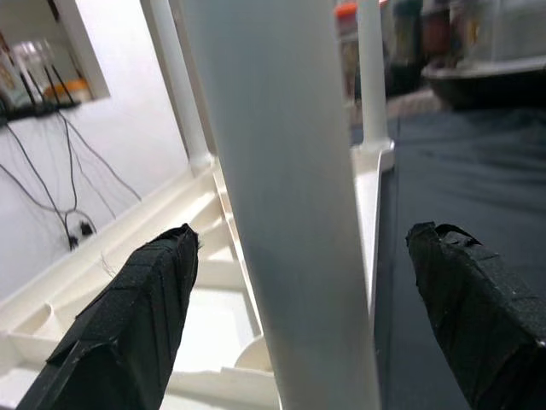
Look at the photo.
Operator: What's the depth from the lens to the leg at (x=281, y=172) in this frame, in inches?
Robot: 3.3 in.
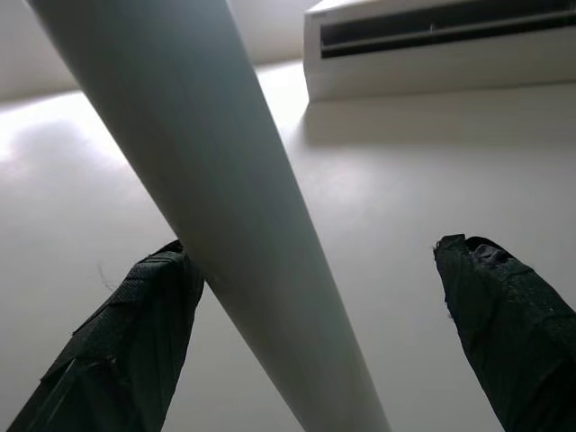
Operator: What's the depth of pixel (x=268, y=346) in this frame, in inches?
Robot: 3.3 in.
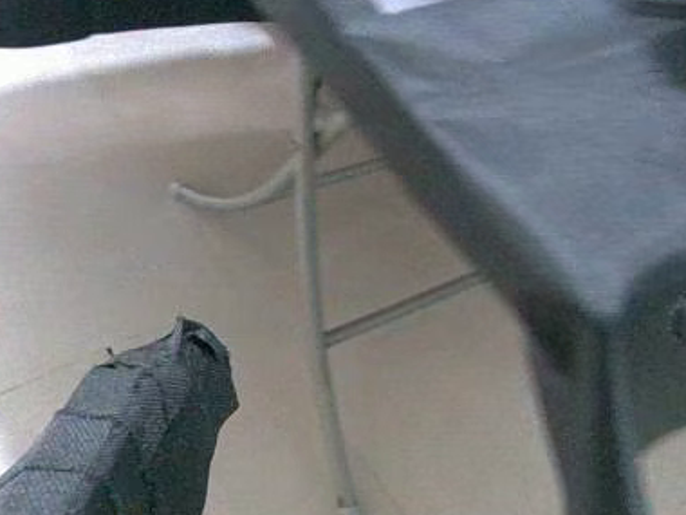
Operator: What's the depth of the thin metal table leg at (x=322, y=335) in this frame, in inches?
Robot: 30.3 in.
